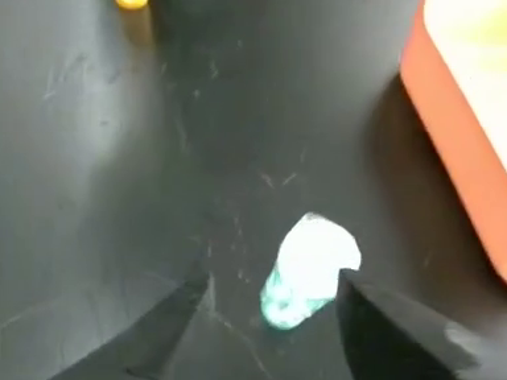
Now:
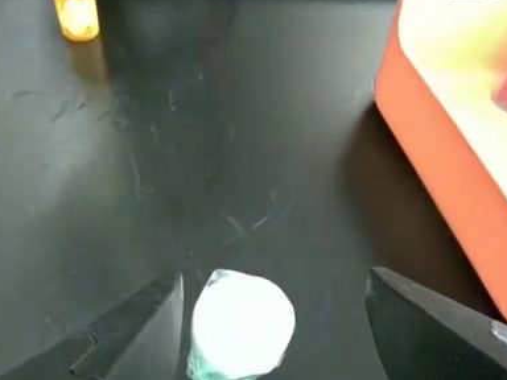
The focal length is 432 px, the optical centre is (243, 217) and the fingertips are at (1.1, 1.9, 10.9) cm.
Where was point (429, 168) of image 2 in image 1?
[444, 137]
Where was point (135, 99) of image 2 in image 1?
[180, 64]
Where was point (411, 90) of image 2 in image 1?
[431, 67]
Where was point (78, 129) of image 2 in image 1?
[130, 92]
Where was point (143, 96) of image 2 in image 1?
[187, 61]
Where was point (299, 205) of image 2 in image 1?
[325, 165]
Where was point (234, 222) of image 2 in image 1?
[267, 178]
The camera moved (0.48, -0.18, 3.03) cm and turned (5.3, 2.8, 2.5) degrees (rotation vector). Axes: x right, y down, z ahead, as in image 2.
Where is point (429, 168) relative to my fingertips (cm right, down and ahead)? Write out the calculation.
Same point in image 1: (444, 137)
Lens distortion: small
With the camera's turn undone = (444, 137) rotated by (-5.3, -2.8, -2.5) degrees = (414, 171)
Disparity in x = 414 − 429 = -15 px
Pixels from centre = 414 − 243 = 171 px
Depth = (focal length × move right − pixels from centre × move ahead) ÷ disparity = (432 × 0.48 − 171 × 3.03) ÷ (-15) = (207.36 − 518.13) ÷ (-15) = -310.77 ÷ (-15) = 20.7 cm
Right of the camera = (x − centre x) × depth ÷ focal length = (429 − 243) × 20.7 ÷ 432 = 8.9 cm
Down from the camera = (y − centre y) × depth ÷ focal length = (168 − 217) × 20.7 ÷ 432 = -2.3 cm
Offset = (right, down, depth) − fingertips = (8.9, -2.3, 20.7) − (1.1, 1.9, 10.9) = (7.8, -4.2, 9.8) cm
Would closing now pinch that exact spot? no
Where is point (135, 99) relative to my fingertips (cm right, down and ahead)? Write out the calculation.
Same point in image 1: (180, 64)
Lens distortion: small
With the camera's turn undone = (180, 64) rotated by (-5.3, -2.8, -2.5) degrees = (155, 110)
Disparity in x = 155 − 135 = 20 px
Pixels from centre = 155 − 243 = -88 px
Depth = (focal length × move right − pixels from centre × move ahead) ÷ disparity = (432 × 0.48 − (-88) × 3.03) ÷ 20 = (207.36 − (-266.64)) ÷ 20 = 474 ÷ 20 = 23.7 cm
Right of the camera = (x − centre x) × depth ÷ focal length = (135 − 243) × 23.7 ÷ 432 = -5.9 cm
Down from the camera = (y − centre y) × depth ÷ focal length = (99 − 217) × 23.7 ÷ 432 = -6.5 cm
Offset = (right, down, depth) − fingertips = (-5.9, -6.5, 23.7) − (1.1, 1.9, 10.9) = (-7.0, -8.4, 12.8) cm
Would closing now pinch that exact spot? no
